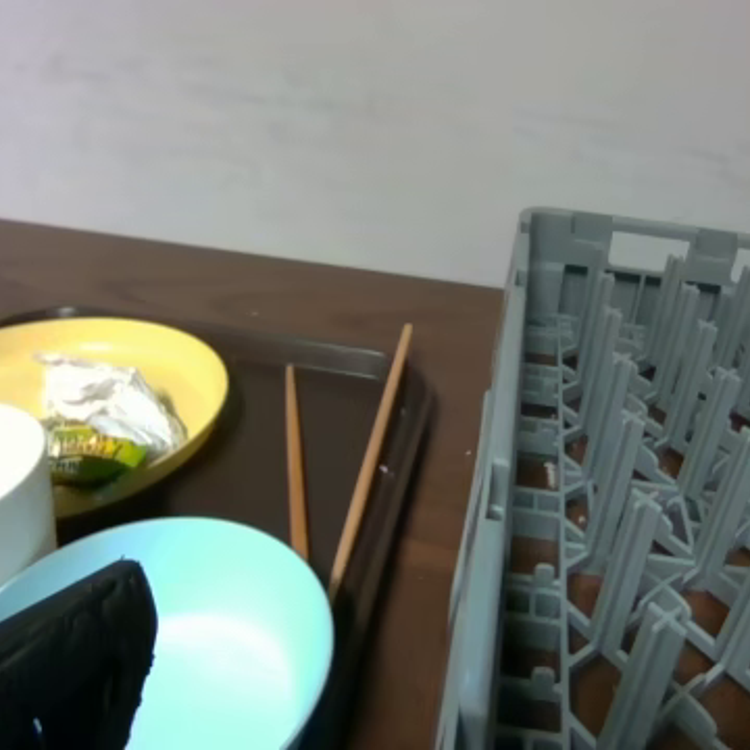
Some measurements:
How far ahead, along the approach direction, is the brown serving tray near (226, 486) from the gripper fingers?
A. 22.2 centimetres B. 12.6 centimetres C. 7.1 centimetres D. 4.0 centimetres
A
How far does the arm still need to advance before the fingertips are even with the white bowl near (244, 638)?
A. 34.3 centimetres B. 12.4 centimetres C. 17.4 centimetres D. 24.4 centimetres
B
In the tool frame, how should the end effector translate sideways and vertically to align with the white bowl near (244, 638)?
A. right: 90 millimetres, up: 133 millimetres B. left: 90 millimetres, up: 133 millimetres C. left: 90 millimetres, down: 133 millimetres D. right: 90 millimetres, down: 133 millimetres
C
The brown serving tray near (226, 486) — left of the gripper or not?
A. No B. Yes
B
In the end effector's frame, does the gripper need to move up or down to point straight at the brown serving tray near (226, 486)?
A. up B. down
B
